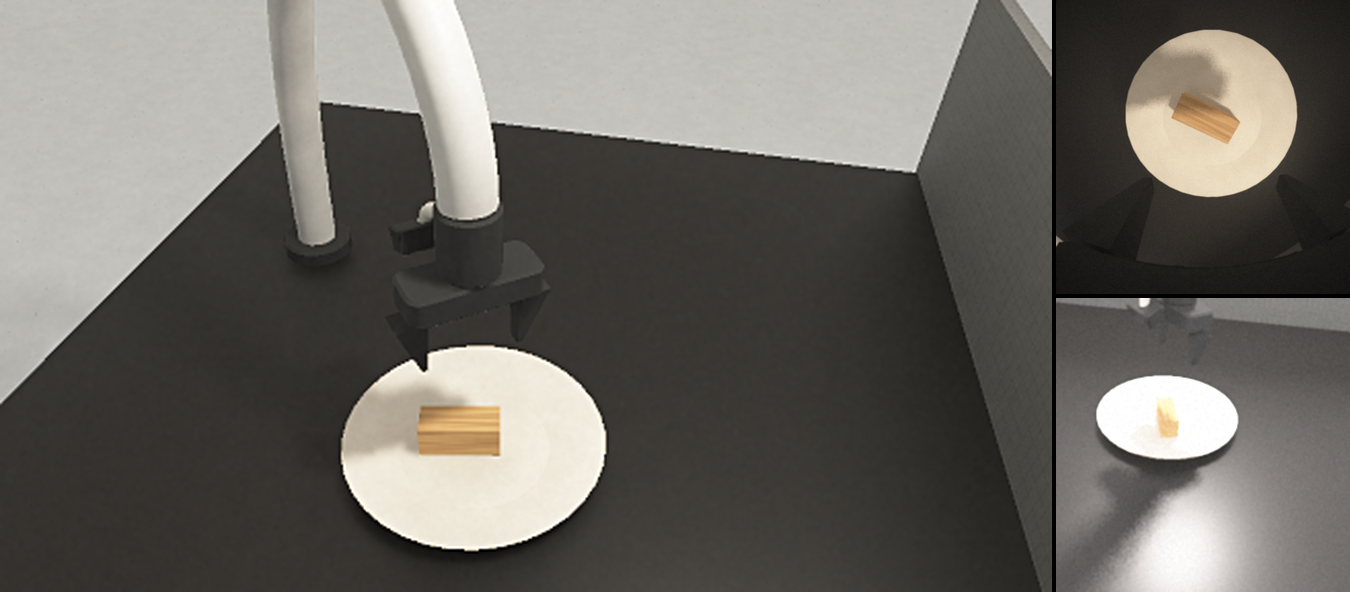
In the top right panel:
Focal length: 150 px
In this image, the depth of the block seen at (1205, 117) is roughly 7.3 in.
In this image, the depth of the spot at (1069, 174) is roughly 11.2 in.
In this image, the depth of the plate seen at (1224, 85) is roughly 8.1 in.
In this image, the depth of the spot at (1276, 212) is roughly 12.4 in.
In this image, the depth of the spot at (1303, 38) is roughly 6.5 in.
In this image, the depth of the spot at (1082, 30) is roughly 6.1 in.
